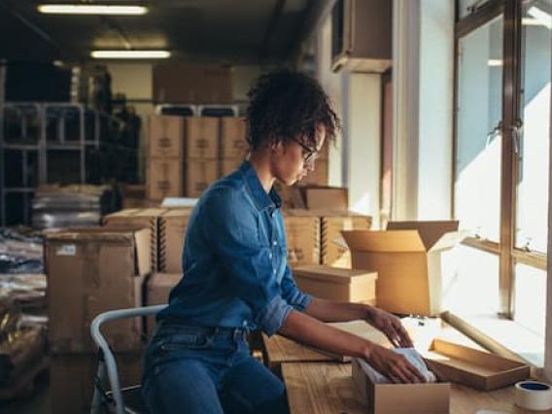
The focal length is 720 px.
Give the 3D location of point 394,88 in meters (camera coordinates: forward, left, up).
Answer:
(3.49, -0.57, 0.57)

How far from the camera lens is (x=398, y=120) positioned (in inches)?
134

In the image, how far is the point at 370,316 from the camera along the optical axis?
1.99 metres

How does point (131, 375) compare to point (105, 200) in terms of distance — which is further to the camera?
point (105, 200)

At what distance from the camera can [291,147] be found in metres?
1.82

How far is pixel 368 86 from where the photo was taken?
5267mm

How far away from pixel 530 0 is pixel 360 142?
292 cm

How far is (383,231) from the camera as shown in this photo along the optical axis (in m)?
2.59

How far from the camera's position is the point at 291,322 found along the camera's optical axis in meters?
1.71

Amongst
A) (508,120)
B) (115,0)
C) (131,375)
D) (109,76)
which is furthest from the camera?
(109,76)

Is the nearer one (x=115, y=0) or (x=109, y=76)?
(x=115, y=0)

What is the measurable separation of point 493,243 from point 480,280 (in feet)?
0.91

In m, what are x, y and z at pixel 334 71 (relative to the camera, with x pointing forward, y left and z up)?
(4.61, -0.38, 0.87)

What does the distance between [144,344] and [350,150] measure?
8.10ft

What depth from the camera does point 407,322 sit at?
2275mm

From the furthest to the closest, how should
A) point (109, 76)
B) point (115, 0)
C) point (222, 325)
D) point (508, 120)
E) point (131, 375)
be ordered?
point (109, 76) > point (115, 0) > point (131, 375) > point (508, 120) > point (222, 325)

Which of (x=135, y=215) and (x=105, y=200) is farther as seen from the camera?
(x=105, y=200)

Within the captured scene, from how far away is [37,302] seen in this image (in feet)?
17.3

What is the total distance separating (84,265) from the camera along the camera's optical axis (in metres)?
3.36

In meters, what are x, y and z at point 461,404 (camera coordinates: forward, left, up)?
(1.75, -0.45, -0.48)

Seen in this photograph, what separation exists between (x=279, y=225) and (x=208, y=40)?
8.63 metres

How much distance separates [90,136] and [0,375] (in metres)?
4.63

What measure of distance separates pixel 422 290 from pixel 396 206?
909mm
